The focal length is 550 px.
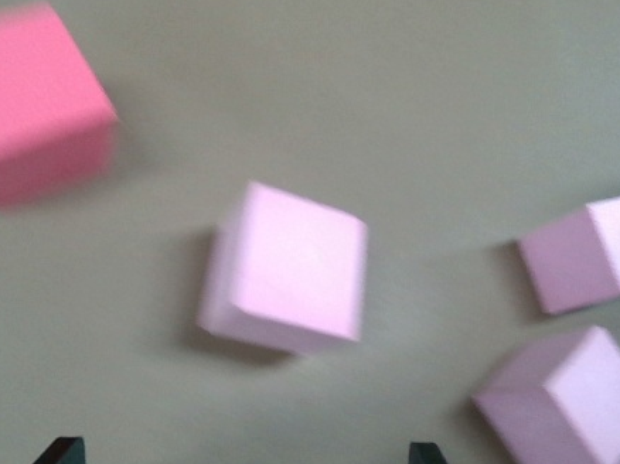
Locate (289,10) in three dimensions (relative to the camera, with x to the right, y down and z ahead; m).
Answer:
(-0.015, -0.155, 0.393)

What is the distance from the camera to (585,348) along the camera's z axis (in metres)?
0.316

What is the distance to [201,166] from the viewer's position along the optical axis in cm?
32.3

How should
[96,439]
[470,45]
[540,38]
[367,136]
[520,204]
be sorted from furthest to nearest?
[540,38], [470,45], [520,204], [367,136], [96,439]

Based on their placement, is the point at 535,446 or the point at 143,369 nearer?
the point at 143,369

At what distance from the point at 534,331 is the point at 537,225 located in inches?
3.30

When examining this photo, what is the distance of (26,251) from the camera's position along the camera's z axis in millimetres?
266

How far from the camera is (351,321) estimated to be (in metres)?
0.262

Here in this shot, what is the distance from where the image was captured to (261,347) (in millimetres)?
300

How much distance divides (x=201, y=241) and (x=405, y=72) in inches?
8.41

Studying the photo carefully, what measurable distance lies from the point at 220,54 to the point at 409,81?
0.479 ft

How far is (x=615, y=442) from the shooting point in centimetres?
30.3

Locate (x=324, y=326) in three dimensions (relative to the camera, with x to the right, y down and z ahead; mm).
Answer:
(7, 44, 255)

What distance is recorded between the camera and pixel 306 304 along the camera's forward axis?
0.254 meters

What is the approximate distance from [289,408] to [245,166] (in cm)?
14.5

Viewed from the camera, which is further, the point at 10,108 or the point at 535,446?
the point at 535,446

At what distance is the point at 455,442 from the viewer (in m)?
0.330

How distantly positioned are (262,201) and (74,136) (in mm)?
91

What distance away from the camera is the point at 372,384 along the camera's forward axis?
32.0cm

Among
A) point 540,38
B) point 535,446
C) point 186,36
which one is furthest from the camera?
point 540,38

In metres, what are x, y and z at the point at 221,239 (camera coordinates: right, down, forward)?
(-0.050, 0.005, 0.305)

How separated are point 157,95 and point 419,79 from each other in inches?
7.92

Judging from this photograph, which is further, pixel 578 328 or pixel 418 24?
pixel 418 24
